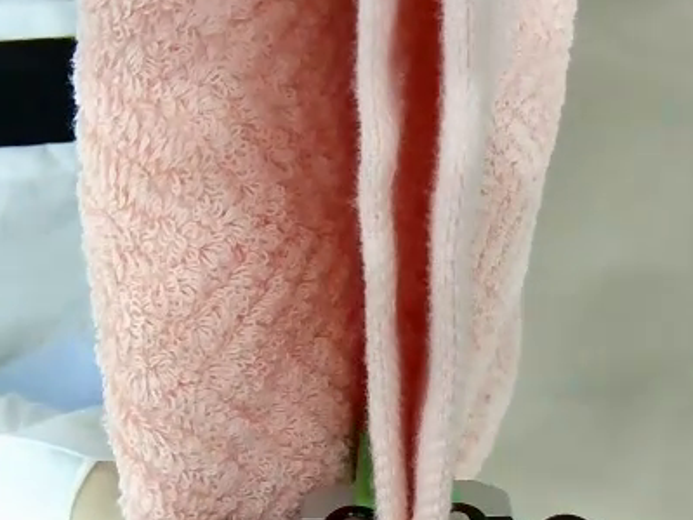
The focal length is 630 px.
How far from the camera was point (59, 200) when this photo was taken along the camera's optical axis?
45.1cm

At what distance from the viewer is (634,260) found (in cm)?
48.0

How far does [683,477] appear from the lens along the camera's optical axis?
49.4cm

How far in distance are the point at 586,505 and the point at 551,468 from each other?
0.053m

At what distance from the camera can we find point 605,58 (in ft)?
1.502

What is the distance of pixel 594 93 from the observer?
0.467m

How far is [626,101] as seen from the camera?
458 mm

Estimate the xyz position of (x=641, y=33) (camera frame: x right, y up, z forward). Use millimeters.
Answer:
(231, 183, 442)

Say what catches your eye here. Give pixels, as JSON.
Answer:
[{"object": "towel", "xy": [223, 197]}]

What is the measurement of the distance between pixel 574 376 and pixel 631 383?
0.052m

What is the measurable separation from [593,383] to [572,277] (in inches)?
3.85

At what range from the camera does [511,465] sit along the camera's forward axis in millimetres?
561

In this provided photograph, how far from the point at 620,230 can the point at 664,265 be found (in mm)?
47

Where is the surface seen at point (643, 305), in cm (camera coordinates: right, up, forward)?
(24.7, -3.7, 48.4)

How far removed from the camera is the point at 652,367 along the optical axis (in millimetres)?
490
